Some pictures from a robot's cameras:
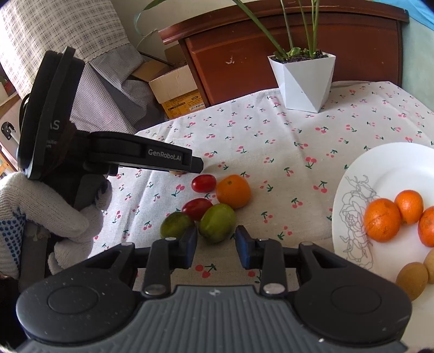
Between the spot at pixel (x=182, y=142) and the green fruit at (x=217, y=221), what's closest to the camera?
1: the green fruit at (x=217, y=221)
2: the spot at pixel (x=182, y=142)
1: the green fruit at (x=217, y=221)
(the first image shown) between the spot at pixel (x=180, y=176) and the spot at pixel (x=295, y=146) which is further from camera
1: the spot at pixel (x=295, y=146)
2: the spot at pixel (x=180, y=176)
2: the spot at pixel (x=180, y=176)
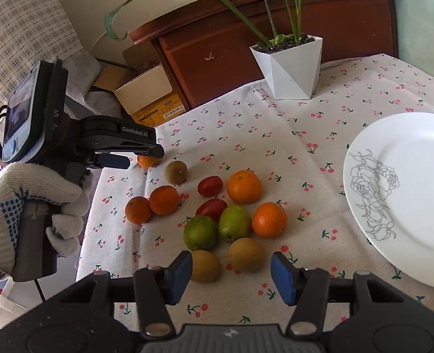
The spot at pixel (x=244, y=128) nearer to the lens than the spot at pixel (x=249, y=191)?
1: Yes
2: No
2: No
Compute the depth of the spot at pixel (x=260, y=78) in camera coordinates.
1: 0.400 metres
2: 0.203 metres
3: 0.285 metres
1: 0.400 metres
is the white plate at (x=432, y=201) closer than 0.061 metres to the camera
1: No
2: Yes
1: No
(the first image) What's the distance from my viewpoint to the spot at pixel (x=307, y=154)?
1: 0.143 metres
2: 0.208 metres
2: 0.208 metres
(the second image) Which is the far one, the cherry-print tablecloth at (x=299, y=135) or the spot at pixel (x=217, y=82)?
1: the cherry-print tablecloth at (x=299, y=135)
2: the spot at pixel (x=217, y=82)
2: the spot at pixel (x=217, y=82)
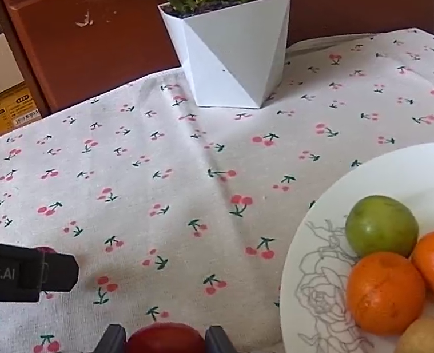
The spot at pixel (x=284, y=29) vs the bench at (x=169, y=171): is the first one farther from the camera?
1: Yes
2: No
1: Yes
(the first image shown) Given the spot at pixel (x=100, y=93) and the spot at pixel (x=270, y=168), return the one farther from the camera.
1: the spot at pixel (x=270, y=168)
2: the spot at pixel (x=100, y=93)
2: the spot at pixel (x=100, y=93)
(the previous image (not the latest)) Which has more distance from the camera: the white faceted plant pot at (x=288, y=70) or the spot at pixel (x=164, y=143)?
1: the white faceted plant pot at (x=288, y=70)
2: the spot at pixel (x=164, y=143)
2: the spot at pixel (x=164, y=143)
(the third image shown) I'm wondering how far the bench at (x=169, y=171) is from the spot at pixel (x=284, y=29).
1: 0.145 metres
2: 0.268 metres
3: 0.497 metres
1: 0.145 metres
